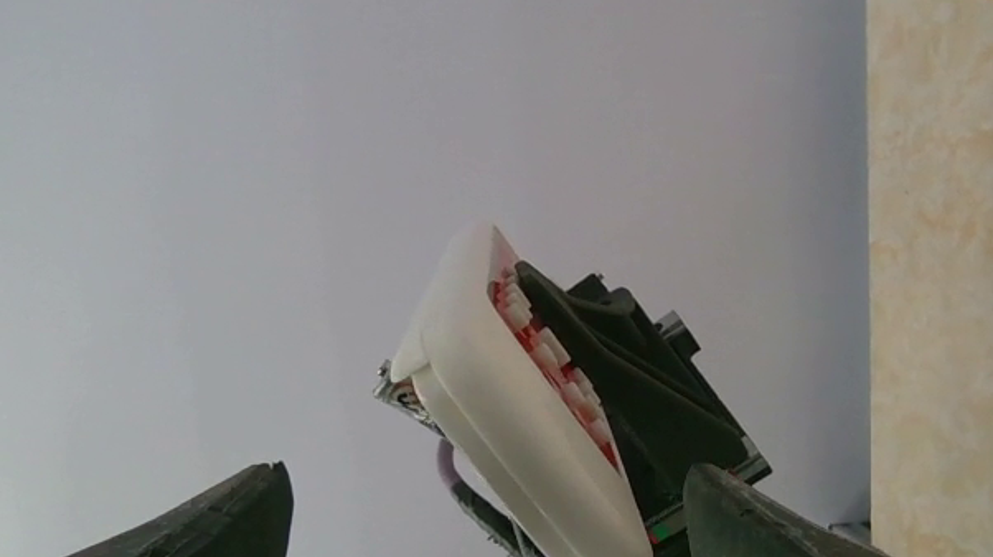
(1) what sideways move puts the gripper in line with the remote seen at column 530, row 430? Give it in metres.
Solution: right by 0.008
